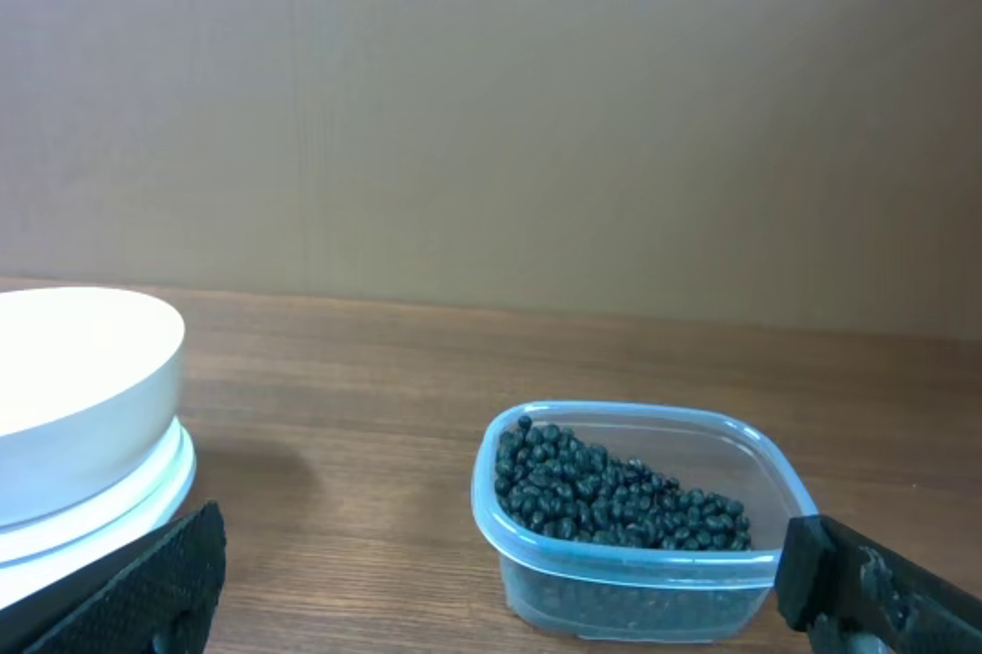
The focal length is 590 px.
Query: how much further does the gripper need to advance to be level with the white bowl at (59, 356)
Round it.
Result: Approx. 25 cm.
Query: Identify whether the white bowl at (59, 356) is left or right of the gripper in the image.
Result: Easy: left.
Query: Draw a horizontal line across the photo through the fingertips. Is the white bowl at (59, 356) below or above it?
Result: In the photo, the white bowl at (59, 356) is above the fingertips.
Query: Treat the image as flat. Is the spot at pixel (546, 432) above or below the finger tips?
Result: The spot at pixel (546, 432) appears above the finger tips in the image.
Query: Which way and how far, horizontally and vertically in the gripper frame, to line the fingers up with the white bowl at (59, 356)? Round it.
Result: You'd move 28 cm left and 10 cm down.
